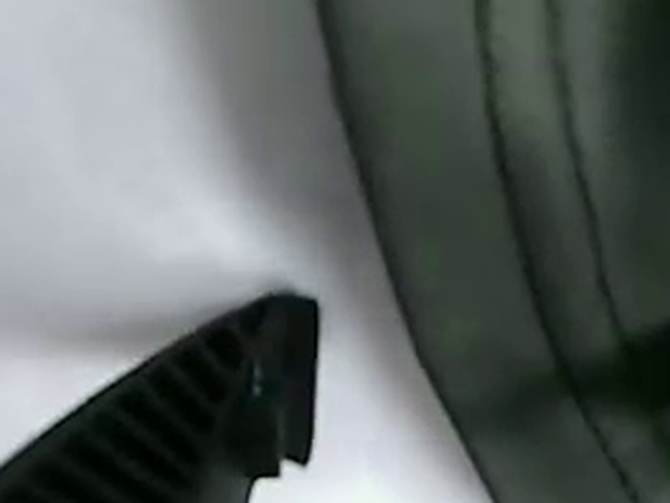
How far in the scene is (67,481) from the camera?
0.096m

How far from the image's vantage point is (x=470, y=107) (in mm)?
106

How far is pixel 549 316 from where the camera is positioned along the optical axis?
0.126m

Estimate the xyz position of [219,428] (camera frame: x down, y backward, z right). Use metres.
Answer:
(0.015, -0.103, -0.010)

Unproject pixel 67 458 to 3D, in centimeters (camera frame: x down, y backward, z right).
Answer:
(1.7, -9.8, -2.2)

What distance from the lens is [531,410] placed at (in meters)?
0.135

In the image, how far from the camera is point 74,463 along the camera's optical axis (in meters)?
0.098

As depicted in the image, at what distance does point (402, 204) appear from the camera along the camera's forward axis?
0.369 ft

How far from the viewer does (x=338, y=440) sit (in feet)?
0.442

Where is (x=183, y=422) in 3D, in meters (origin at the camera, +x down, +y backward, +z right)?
(0.015, -0.103, -0.013)

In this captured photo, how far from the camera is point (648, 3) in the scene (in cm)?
10.3

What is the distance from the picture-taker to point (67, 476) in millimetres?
96
